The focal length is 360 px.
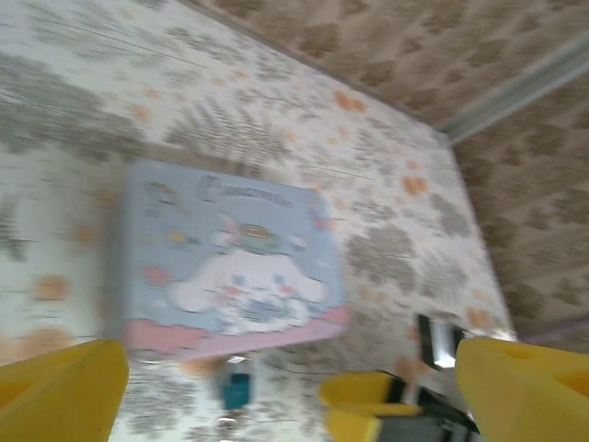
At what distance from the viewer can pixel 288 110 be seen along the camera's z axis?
0.476 metres

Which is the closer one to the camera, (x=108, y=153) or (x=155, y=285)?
(x=155, y=285)

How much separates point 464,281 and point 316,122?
36.6 centimetres

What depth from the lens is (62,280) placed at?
0.806 ft

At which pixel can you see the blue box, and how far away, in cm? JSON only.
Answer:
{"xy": [230, 262], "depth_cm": 24.7}

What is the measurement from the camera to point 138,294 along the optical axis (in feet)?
0.665

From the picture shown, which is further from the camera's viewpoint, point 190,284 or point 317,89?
point 317,89

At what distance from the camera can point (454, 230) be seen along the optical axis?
651 millimetres

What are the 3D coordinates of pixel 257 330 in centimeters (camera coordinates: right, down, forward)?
(-2.7, 7.3, 24.1)

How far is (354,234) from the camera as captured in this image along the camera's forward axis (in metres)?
0.467

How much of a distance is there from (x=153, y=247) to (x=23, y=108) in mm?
167

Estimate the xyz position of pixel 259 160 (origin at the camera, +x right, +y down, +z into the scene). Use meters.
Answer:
(-0.043, -0.069, 0.408)

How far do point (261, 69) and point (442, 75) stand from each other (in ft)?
1.267

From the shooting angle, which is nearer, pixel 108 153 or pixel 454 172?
pixel 108 153

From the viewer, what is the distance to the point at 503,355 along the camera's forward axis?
0.266 feet

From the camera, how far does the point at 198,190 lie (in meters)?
0.252

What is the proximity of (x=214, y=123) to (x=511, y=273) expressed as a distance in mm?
640

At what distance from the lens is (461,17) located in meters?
0.555
